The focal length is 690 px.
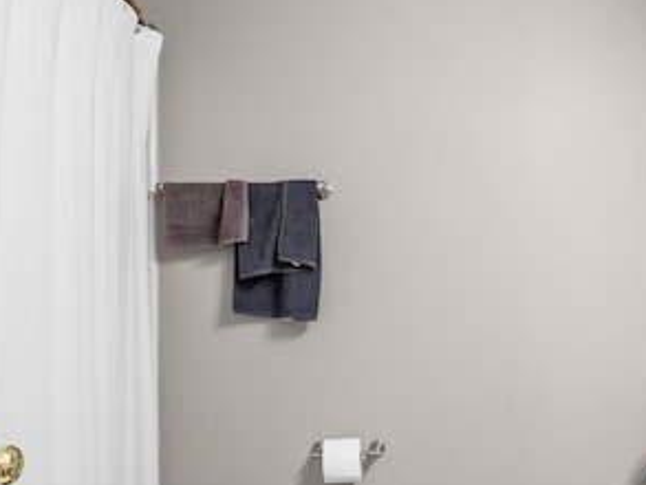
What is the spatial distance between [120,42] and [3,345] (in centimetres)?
89

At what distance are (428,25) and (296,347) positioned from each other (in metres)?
1.02

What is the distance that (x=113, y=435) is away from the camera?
5.90ft

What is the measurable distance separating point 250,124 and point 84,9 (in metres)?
0.56

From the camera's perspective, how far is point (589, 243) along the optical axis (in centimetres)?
196

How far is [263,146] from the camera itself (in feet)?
7.07

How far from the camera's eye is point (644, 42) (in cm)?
198

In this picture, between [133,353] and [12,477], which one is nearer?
[12,477]

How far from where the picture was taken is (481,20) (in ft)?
6.81

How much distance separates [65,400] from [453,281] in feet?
3.44

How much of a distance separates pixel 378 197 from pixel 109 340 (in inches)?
32.4

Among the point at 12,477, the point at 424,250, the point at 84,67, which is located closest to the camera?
the point at 12,477

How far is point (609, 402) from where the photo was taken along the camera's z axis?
1.90 metres

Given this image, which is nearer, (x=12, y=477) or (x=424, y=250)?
(x=12, y=477)

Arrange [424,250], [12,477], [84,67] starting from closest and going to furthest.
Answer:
[12,477], [84,67], [424,250]

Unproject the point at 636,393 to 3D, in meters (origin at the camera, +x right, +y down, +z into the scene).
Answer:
(0.92, 0.44, 1.89)

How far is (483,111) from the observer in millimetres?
2050

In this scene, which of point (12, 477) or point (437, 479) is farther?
point (437, 479)

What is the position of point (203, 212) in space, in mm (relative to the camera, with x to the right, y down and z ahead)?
(-319, -76, 2103)

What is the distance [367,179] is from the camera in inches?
82.5

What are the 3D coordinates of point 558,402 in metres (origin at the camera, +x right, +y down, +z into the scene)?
(0.70, 0.47, 1.93)

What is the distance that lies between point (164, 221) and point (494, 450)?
1.16 m

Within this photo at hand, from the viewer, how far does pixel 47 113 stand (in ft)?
5.06
